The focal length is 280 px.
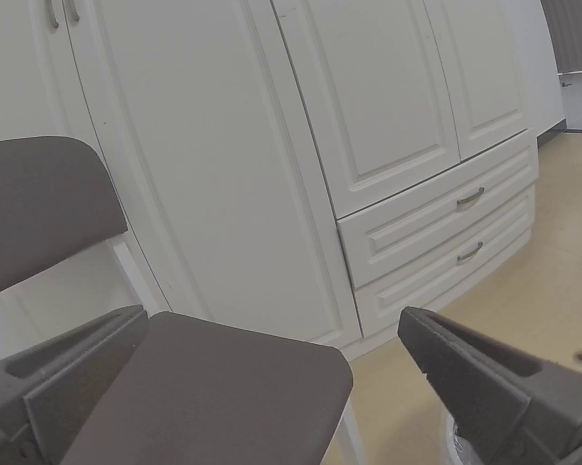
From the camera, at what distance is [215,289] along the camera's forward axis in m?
0.582

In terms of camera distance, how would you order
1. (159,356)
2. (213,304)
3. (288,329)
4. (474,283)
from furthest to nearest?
(474,283) > (288,329) > (213,304) > (159,356)

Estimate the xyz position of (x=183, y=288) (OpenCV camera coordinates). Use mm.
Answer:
(-220, 121, 560)

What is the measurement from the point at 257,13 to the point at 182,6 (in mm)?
145

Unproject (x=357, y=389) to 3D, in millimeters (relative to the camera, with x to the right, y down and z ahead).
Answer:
(177, 420, 706)

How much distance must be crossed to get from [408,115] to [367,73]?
0.142 meters

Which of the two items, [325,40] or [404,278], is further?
[404,278]

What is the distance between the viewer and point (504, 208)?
78.2cm

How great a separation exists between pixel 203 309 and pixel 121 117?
0.424 m

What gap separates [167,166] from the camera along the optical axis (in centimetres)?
47.2

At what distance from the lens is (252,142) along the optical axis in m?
0.503

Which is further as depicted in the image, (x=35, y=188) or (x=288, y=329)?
(x=288, y=329)

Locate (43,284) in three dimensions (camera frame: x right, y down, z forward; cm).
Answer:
(-51.8, 13.8, 46.9)

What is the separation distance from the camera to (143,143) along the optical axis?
0.446 m

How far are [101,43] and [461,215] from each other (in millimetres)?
934

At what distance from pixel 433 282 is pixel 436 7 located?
74.6cm

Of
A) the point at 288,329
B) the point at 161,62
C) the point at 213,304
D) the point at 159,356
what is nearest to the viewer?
the point at 159,356

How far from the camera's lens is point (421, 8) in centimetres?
50.6

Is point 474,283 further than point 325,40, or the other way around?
point 474,283

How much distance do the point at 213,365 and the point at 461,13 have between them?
3.133 ft

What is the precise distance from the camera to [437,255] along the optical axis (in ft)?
2.420

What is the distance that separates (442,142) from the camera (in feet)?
2.081

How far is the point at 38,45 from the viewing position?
319 millimetres
